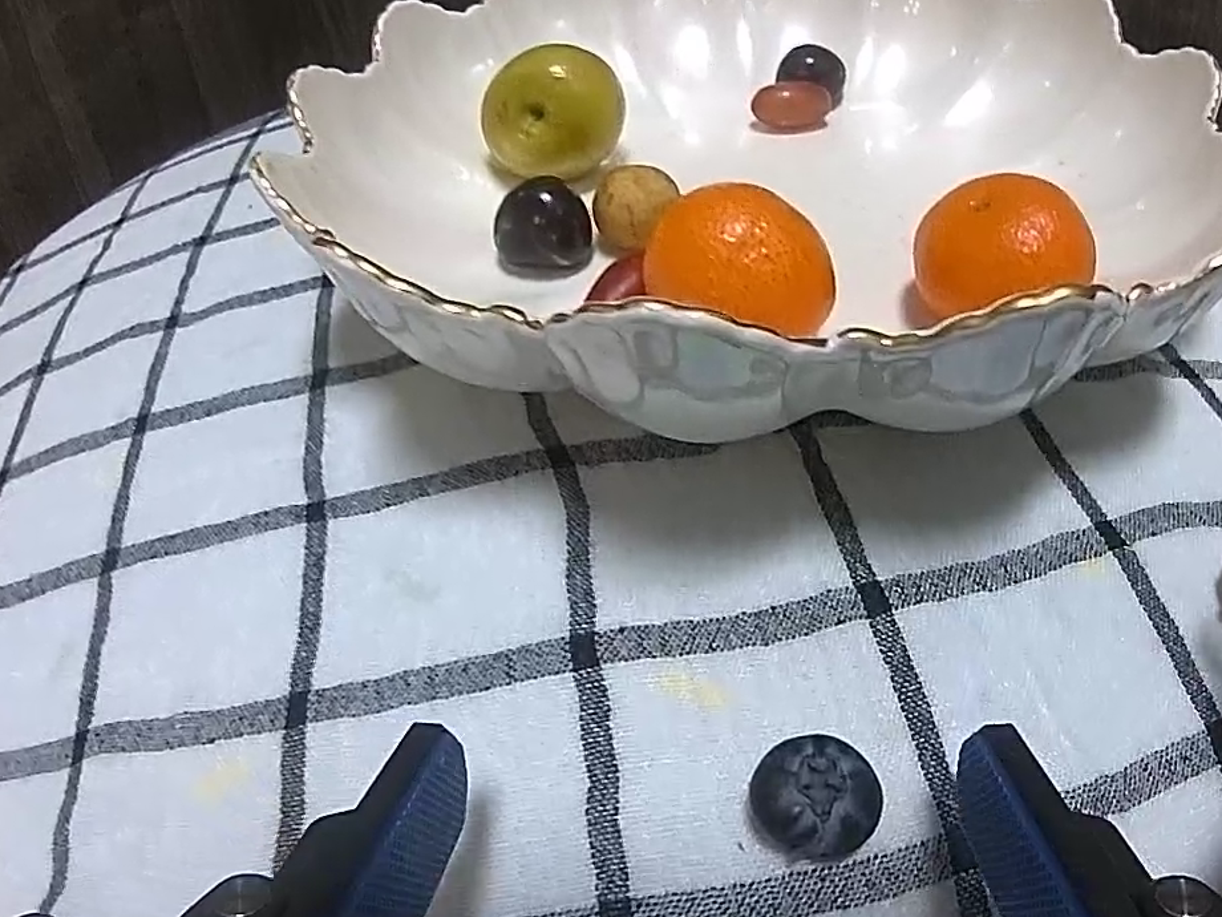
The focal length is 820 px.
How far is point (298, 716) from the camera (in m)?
0.147
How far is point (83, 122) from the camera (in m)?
0.360
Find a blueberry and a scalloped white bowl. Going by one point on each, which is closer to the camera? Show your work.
Blueberry: pixel (817, 798), depth ≈ 12.4 cm
Scalloped white bowl: pixel (987, 403), depth ≈ 14.5 cm
Compare the depths: 12.4 < 14.5
Closer: blueberry
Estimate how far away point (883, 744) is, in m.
0.143
